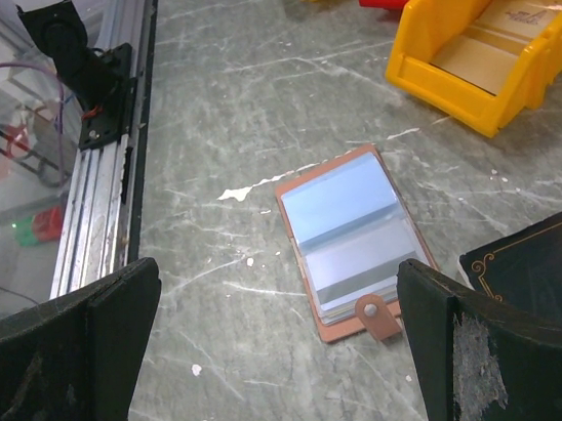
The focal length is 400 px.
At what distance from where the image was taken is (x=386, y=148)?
380mm

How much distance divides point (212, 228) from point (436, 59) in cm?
27.4

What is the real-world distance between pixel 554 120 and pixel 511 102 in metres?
0.061

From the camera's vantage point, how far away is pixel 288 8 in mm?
541

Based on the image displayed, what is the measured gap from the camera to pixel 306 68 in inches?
18.67

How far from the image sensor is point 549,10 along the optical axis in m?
0.359

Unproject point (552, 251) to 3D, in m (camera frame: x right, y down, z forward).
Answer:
(0.185, 0.028, 0.267)

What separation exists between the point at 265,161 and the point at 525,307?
0.275 meters

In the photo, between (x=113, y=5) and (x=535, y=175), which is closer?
(x=535, y=175)

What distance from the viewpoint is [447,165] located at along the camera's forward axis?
345mm

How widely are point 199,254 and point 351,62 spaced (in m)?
0.266

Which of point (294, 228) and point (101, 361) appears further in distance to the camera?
point (294, 228)

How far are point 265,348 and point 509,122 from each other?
285 millimetres

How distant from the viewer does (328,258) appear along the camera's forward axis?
13.37 inches

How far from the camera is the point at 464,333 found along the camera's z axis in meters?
0.089

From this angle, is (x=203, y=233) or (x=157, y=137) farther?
(x=157, y=137)

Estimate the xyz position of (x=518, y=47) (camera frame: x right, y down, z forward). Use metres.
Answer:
(0.213, -0.147, 0.356)

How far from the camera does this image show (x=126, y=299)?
122 millimetres

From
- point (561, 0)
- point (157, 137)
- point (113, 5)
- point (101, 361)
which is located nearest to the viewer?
point (101, 361)

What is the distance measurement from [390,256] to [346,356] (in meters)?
0.086

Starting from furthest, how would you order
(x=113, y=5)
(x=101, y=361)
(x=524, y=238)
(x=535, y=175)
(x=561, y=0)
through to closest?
(x=113, y=5)
(x=561, y=0)
(x=535, y=175)
(x=524, y=238)
(x=101, y=361)

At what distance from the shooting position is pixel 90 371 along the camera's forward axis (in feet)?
0.326

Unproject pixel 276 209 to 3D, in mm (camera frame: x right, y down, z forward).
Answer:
(-4, -1, 398)
